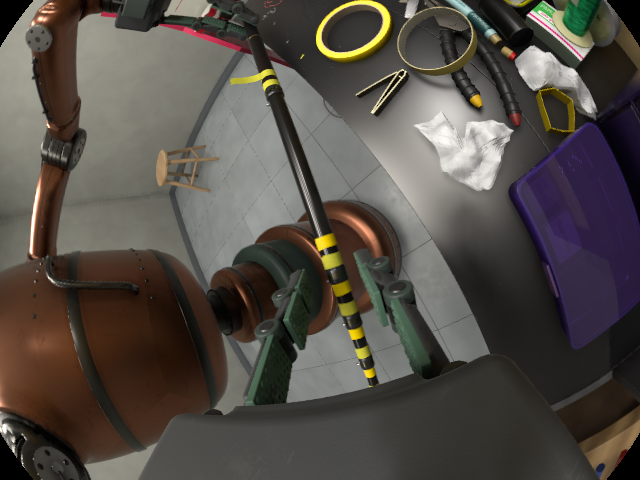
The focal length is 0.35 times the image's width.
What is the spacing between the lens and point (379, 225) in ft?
2.692

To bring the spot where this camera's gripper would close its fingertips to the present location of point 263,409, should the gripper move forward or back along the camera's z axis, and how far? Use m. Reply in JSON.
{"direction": "back", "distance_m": 0.120}

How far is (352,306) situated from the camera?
0.186 meters

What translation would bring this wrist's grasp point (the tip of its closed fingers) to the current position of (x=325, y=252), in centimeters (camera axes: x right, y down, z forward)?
(-0.6, -2.3, 2.1)

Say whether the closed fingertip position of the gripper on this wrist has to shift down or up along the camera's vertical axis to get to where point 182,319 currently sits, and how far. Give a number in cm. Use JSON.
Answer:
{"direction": "down", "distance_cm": 8.5}

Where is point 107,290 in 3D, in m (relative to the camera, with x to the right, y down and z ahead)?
(-0.295, 0.070, 0.208)

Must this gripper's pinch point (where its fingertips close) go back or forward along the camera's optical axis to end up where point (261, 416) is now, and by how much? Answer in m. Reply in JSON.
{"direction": "back", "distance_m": 0.125}

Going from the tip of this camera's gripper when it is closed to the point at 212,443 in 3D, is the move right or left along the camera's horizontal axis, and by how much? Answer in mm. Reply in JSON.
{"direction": "left", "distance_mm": 35}

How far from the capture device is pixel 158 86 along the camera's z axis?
1.117 m

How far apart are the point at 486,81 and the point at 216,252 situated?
203.7 centimetres

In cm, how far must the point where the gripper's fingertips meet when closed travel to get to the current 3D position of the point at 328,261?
2.5

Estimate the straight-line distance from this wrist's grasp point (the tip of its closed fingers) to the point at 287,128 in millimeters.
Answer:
146

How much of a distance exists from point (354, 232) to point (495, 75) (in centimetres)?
71.6

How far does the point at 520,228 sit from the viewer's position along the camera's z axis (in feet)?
0.434

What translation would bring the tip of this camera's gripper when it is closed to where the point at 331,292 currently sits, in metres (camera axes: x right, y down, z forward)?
(0.021, 0.111, 0.439)

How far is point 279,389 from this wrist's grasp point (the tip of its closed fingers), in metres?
0.093

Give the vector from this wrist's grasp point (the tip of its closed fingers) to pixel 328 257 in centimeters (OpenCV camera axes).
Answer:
(-0.4, -1.9, 2.0)

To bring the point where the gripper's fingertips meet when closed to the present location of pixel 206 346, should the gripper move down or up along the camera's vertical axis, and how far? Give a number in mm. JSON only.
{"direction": "down", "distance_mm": 134}

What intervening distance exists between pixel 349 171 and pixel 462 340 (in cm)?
95.4

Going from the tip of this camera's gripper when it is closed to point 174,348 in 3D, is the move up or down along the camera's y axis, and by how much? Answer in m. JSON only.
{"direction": "down", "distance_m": 0.120}
